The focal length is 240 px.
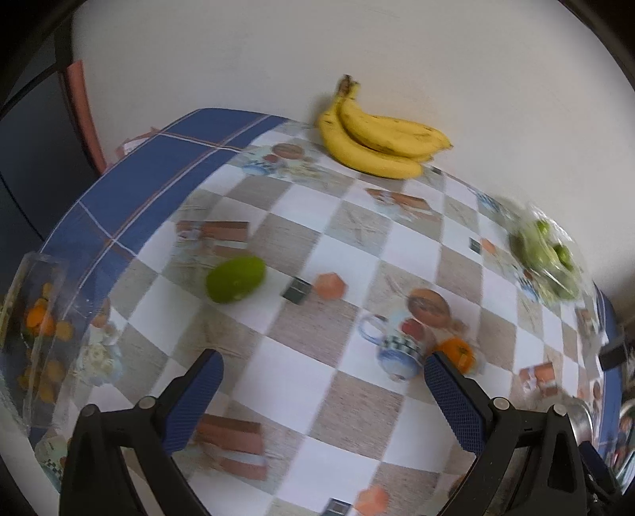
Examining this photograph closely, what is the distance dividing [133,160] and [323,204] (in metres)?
0.38

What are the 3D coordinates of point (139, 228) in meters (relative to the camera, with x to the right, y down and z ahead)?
(-0.231, -0.065, 0.241)

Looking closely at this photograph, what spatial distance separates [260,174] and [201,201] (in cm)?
8.8

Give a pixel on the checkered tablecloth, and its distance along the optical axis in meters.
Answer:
(278, 381), 0.184 meters

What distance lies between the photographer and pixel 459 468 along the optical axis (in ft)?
0.50

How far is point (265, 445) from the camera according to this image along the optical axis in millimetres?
156

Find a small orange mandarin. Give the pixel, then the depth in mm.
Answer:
(457, 352), 180 mm

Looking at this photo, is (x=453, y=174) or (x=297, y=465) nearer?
(x=297, y=465)

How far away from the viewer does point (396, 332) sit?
217mm

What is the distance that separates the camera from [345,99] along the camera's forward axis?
0.955 feet

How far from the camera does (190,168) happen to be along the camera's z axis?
0.30 m

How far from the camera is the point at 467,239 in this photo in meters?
0.29

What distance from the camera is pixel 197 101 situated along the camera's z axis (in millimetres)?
423

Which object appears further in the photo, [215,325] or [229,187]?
[229,187]

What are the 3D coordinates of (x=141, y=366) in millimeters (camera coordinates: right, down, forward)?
(-165, 79, 168)

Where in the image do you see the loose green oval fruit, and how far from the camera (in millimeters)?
(235, 279), 192 millimeters

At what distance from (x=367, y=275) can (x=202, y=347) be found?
0.562ft

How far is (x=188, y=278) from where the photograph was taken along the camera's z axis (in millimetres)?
219

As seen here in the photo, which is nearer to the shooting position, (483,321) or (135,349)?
(135,349)

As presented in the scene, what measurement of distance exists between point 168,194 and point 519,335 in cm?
49.9
